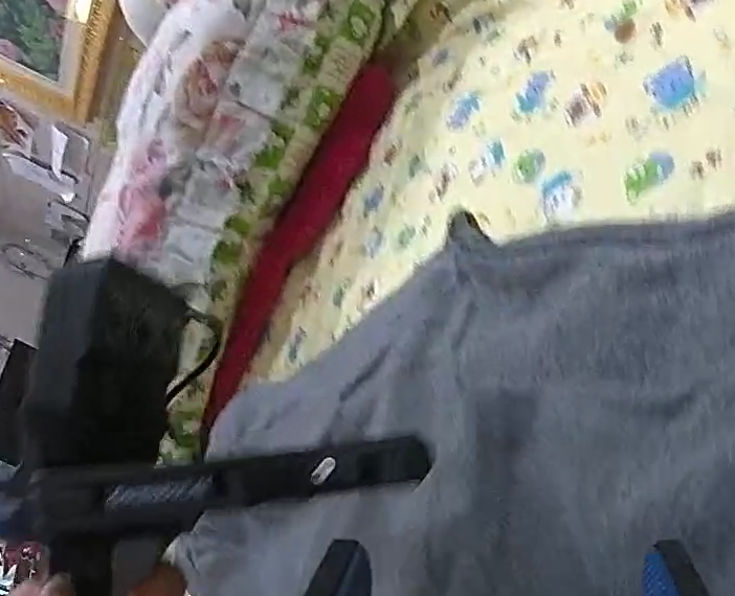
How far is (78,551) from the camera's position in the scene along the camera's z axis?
189 mm

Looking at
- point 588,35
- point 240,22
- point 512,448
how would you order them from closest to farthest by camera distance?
point 512,448
point 588,35
point 240,22

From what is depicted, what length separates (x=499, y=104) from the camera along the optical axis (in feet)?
1.424

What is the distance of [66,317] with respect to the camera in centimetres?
21.5

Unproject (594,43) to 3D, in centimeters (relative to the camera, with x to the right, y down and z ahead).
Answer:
(13.3, -16.5, 36.4)

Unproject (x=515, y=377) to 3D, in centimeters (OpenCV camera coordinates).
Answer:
(6.5, 3.5, 27.4)

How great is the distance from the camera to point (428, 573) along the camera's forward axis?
0.263 meters

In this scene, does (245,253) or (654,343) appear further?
(245,253)

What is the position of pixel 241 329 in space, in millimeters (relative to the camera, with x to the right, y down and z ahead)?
(-127, 29, 633)

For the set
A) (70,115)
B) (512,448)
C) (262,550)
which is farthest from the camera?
(70,115)

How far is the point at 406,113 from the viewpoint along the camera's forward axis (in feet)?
1.917

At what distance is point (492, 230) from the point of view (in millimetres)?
385

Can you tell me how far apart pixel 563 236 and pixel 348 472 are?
162mm

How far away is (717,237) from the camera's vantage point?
0.690ft

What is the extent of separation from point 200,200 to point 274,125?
3.77 inches

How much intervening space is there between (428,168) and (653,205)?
246 millimetres

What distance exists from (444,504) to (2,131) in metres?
2.142

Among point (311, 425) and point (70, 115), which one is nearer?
point (311, 425)

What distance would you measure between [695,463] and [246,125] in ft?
1.625

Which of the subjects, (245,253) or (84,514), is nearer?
(84,514)

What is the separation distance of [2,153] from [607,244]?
233.5 centimetres

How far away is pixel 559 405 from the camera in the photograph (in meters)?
0.242

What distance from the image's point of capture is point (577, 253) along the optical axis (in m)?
0.274
